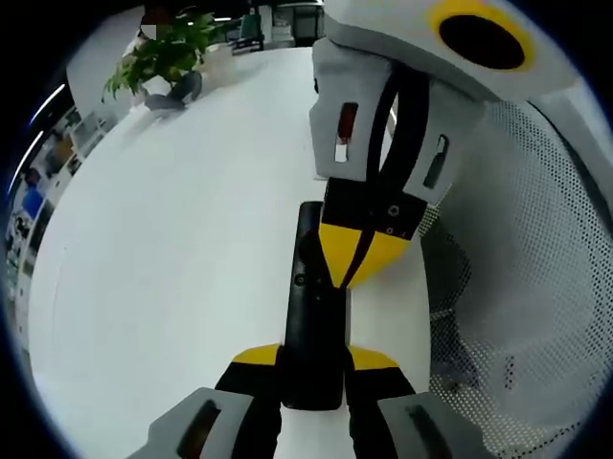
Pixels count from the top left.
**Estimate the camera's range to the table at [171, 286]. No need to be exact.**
The camera is 15 cm from the table at [171, 286].

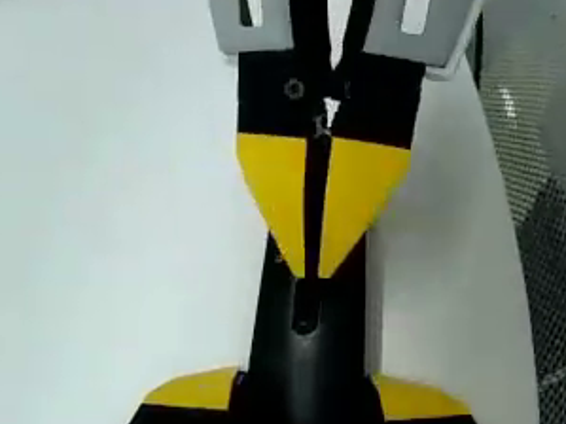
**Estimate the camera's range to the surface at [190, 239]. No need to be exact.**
The camera is 17 cm from the surface at [190, 239].

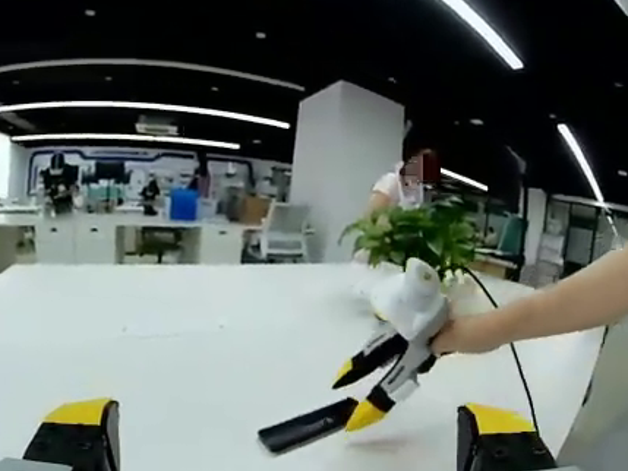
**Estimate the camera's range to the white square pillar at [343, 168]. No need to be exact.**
The camera is 263 cm from the white square pillar at [343, 168].

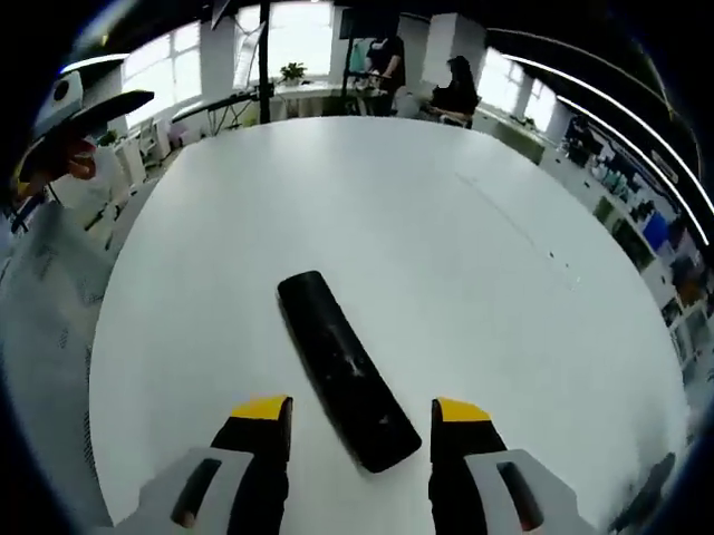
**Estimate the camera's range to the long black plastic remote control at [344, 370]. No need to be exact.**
The camera is 14 cm from the long black plastic remote control at [344, 370].

